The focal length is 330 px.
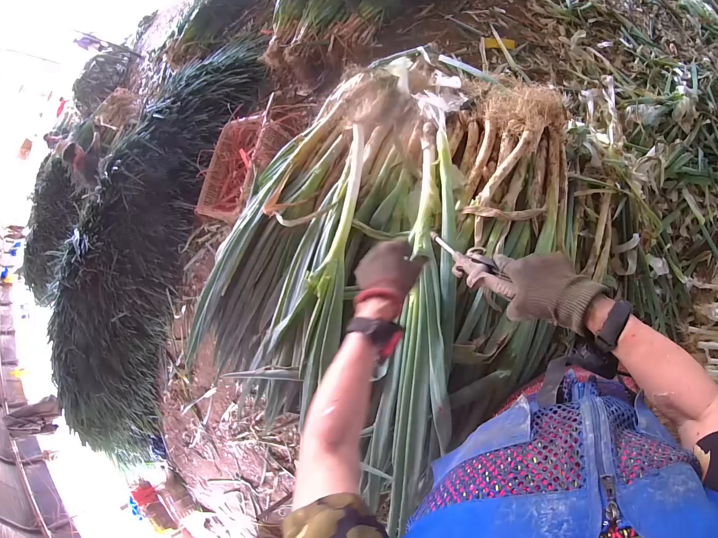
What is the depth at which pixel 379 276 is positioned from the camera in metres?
0.458

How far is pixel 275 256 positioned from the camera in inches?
31.46

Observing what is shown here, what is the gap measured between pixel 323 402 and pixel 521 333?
0.375 m

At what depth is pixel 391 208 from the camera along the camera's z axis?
2.163 feet

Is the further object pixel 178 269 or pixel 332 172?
pixel 178 269

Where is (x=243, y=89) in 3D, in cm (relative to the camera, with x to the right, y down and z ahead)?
(-76.2, -116.1, 176.7)

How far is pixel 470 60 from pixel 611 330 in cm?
148.7

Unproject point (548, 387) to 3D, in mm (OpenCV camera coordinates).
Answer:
(245, 152, 348)

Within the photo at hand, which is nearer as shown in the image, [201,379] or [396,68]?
[396,68]

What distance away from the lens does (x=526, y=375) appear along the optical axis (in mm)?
594

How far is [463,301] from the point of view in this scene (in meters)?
0.554

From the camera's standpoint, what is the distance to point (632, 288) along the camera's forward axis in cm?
70.6

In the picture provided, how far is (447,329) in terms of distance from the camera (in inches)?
20.49

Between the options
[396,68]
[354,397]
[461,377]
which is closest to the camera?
[354,397]

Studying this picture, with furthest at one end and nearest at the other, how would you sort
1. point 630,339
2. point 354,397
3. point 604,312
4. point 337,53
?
1. point 337,53
2. point 354,397
3. point 604,312
4. point 630,339

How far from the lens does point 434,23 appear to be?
1331mm

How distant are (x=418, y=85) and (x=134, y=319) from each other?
2099mm

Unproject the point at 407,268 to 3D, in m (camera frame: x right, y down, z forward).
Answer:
(0.068, -0.001, 0.457)

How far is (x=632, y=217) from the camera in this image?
671 millimetres

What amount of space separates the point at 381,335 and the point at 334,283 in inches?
7.90

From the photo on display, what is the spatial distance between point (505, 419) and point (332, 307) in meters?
0.401

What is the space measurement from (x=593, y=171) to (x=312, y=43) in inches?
61.05

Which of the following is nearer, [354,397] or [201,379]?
[354,397]
